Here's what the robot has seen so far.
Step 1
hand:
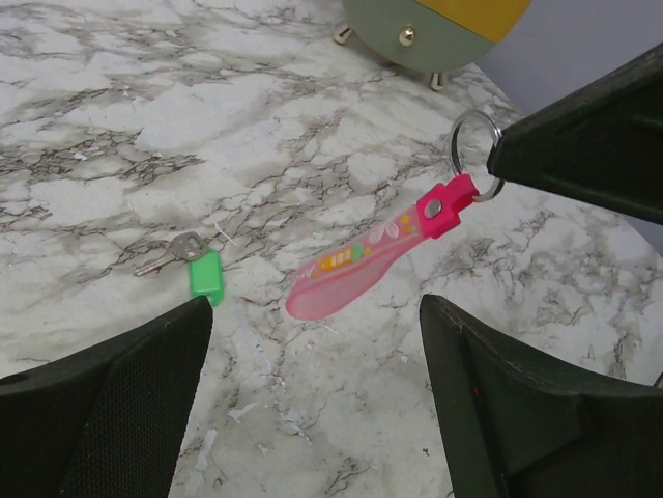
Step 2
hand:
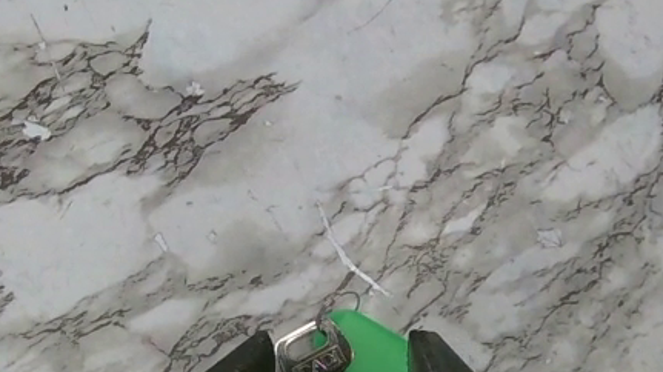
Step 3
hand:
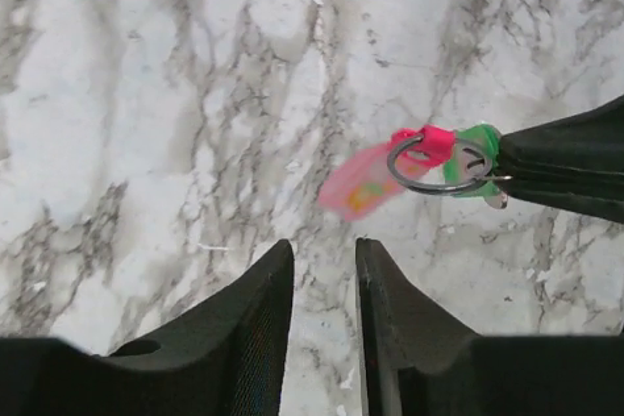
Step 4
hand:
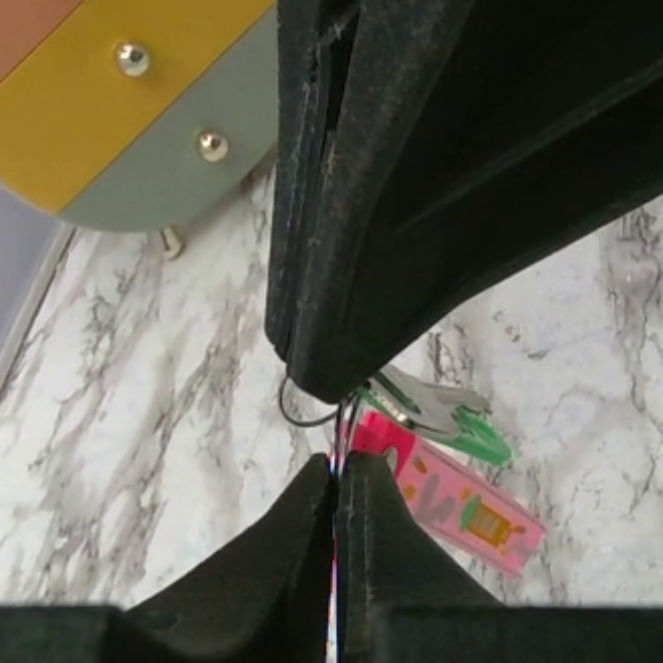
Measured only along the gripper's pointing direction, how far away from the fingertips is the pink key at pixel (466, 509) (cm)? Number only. 1.0
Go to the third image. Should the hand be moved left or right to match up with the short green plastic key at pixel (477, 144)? right
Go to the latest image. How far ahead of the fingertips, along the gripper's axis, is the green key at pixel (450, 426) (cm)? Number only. 1.9
